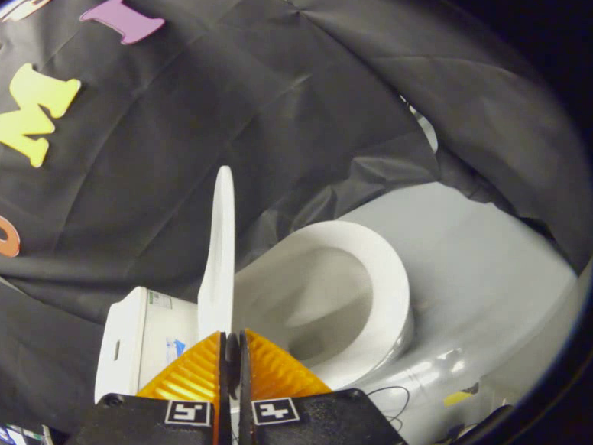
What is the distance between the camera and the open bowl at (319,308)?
Looks like 56.0 cm.
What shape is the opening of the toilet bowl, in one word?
Oval
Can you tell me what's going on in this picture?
A gripper with orange fingers is positioned near a white toilet with its lid raised, in front of black fabric decorated with colourful letters.
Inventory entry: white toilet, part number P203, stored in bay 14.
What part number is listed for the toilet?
The toilet's part number is P203.
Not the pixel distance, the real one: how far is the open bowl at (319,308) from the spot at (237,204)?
Approximately 63.8 cm.
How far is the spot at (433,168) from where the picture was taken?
Roughly 93.5 cm.
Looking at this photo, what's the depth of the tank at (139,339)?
Roughly 35.9 cm.
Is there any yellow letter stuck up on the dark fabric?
Yes, there is a yellow letter on the dark fabric.
